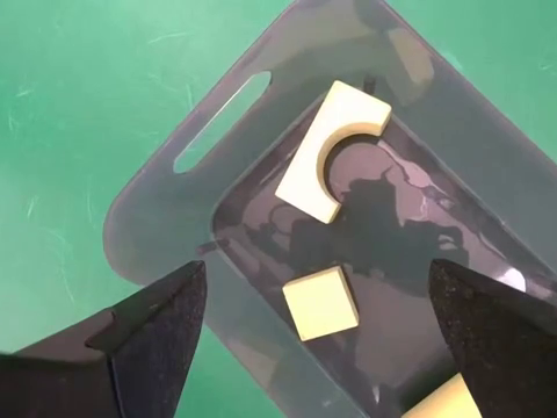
the small square - width = 3 cm
the block at (354, 114) z distance from camera = 17 cm
range to the small square = 19 cm
